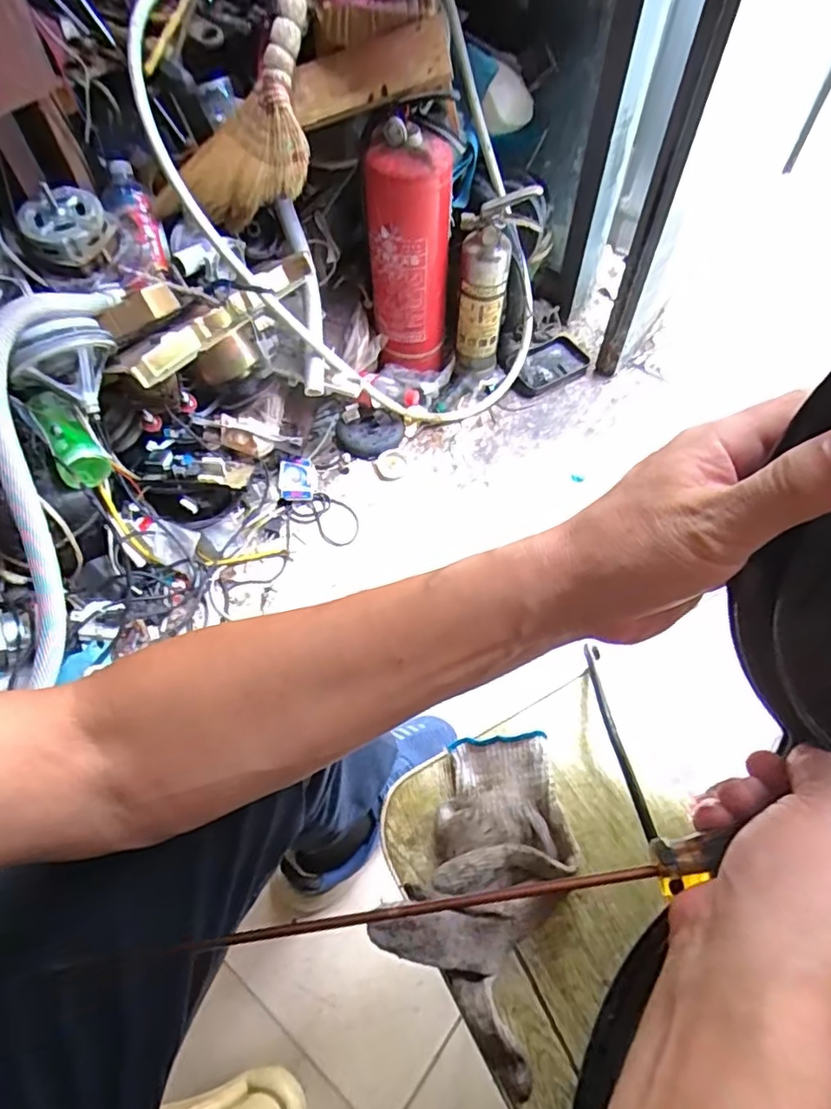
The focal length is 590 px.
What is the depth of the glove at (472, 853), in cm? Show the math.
Edges: (541, 731), (478, 1048)
Actual size ≈ 18.8 cm
Size in the image = √((541 − 478)² + (1048 − 731)²) = 323 px
Depth = focal length × actual size ÷ size in the image = 590 × 18.8 ÷ 323 = 34.3 cm
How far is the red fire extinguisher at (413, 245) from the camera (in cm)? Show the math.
Edges: (410, 122), (399, 366)
Actual size ≈ 44.1 cm
Size in the image = √((410 − 399)² + (366 − 122)²) = 244 px
Depth = focal length × actual size ÷ size in the image = 590 × 44.1 ÷ 244 = 106.6 cm
